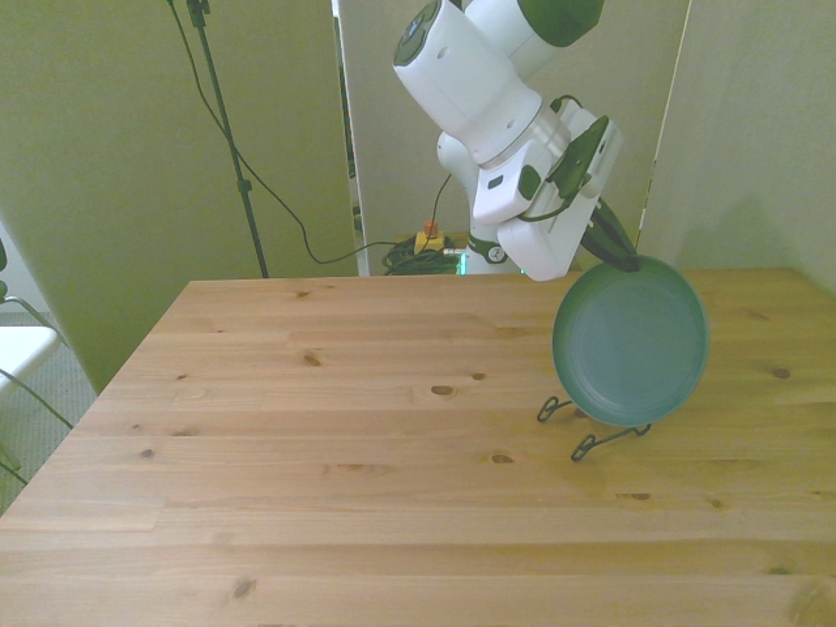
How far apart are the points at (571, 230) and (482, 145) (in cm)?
12.4
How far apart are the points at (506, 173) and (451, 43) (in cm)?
12.2
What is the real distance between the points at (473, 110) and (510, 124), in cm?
3.7
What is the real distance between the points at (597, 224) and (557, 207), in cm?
6.6
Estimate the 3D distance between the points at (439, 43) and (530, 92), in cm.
10.0
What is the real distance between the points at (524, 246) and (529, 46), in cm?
18.8
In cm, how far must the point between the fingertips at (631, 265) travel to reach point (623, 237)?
3.9
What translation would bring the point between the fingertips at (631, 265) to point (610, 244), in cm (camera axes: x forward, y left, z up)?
-3.3, 3.6, 2.0
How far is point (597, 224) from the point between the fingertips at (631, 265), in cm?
7.8
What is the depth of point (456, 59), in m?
0.436
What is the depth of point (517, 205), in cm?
46.3
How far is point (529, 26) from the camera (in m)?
0.469
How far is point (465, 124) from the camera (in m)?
0.467
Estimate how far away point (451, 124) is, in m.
0.473
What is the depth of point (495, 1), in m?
0.475
